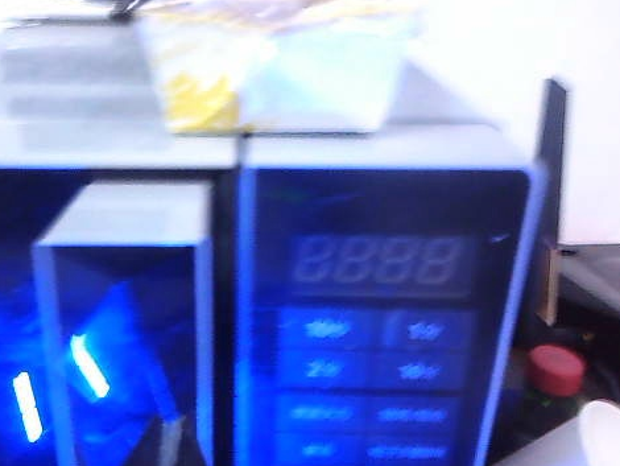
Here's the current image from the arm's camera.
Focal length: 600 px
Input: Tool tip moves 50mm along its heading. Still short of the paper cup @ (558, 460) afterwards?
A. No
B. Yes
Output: B.
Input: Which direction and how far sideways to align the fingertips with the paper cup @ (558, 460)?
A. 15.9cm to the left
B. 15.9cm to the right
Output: B.
